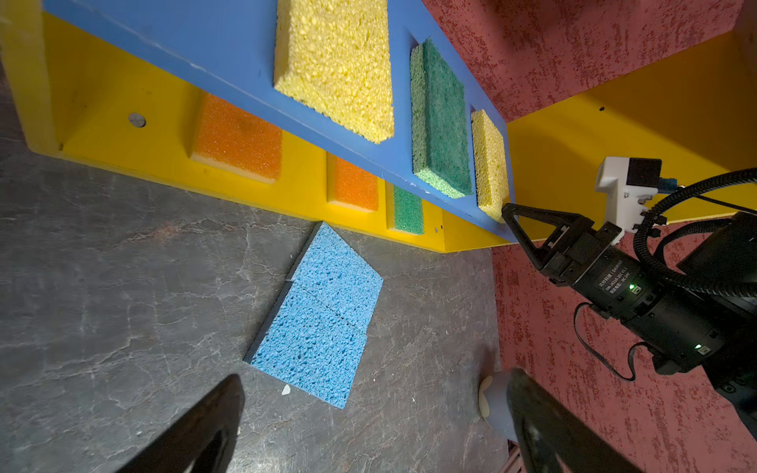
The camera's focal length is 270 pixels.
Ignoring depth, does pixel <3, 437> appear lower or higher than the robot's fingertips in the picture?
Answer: lower
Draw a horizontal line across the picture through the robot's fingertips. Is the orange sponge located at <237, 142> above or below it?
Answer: above
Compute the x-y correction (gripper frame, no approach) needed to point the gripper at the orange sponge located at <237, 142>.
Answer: left 114 millimetres, then up 52 millimetres
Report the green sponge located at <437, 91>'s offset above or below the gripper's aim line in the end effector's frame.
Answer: up 89 millimetres
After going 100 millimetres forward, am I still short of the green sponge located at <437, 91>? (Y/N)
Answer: Y
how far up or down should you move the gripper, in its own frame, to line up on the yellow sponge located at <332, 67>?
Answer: up 98 millimetres
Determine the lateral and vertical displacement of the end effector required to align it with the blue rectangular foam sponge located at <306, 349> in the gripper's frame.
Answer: left 67 millimetres, then down 126 millimetres
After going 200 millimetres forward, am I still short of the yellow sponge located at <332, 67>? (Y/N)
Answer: N
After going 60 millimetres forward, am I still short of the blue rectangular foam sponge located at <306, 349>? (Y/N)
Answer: Y
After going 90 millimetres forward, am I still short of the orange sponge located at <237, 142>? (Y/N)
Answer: Y
